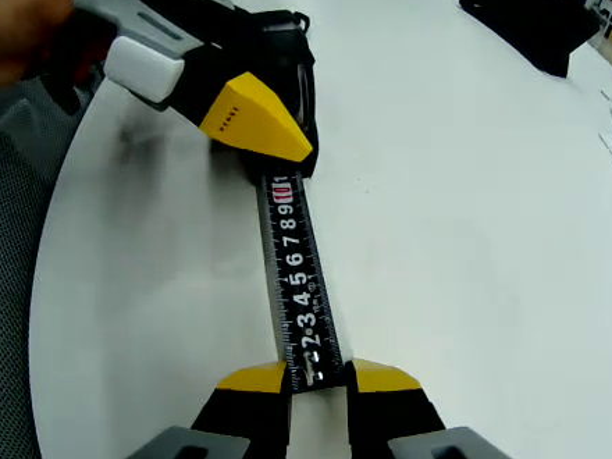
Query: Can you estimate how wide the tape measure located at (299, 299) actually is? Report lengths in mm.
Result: 24
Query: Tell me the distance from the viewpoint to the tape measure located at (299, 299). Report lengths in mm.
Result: 126
